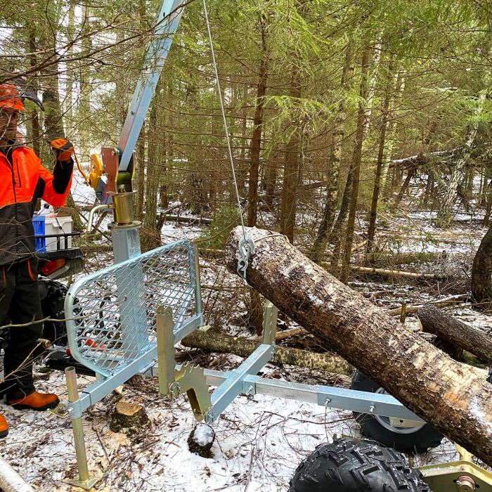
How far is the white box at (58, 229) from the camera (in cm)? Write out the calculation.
Opposite edges: (54, 214), (54, 251)
True size ~ 33.0 cm
Size in pixels = 251 - 214 = 37 px
Focal length ~ 400 px
Distance from the camera = focal length * true size / size in pixels = 400 * 33.0 / 37 = 356.8 cm
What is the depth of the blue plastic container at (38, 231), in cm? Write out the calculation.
Opposite edges: (38, 214), (39, 252)
True size ~ 33.8 cm
Size in pixels = sqrt((39 - 38)**2 + (252 - 214)**2) = 38 px
Distance from the camera = focal length * true size / size in pixels = 400 * 33.8 / 38 = 355.8 cm
